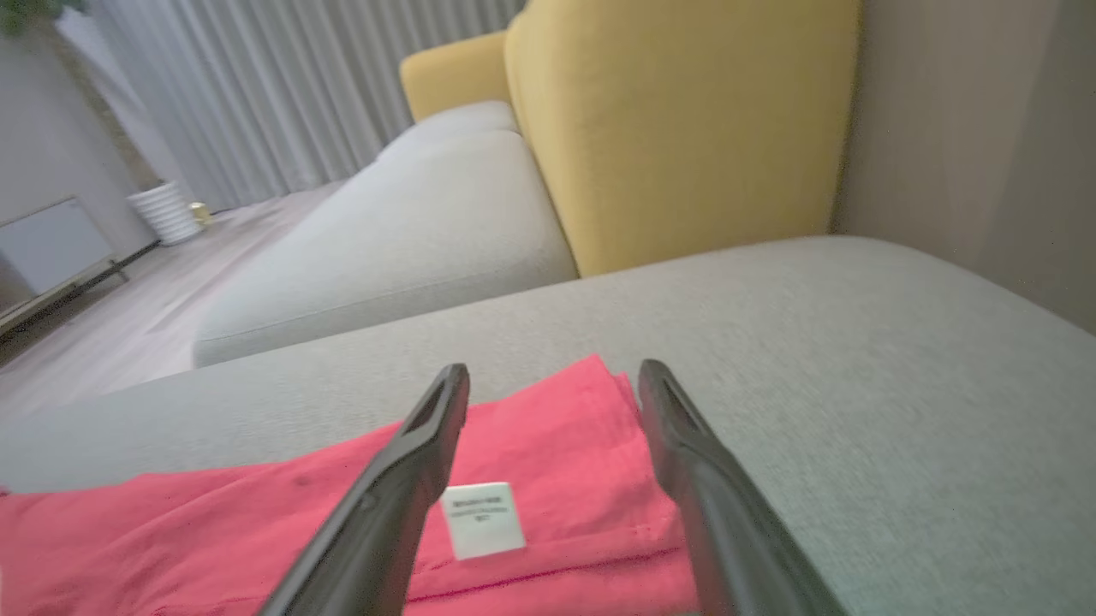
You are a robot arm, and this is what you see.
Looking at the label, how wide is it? Approx. 2.6 centimetres
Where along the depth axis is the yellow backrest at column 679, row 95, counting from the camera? Approx. 40.1 centimetres
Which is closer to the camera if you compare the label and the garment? The label
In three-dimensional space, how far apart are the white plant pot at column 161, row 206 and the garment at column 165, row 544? Approx. 361.9 centimetres
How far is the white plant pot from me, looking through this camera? Approx. 270.8 centimetres
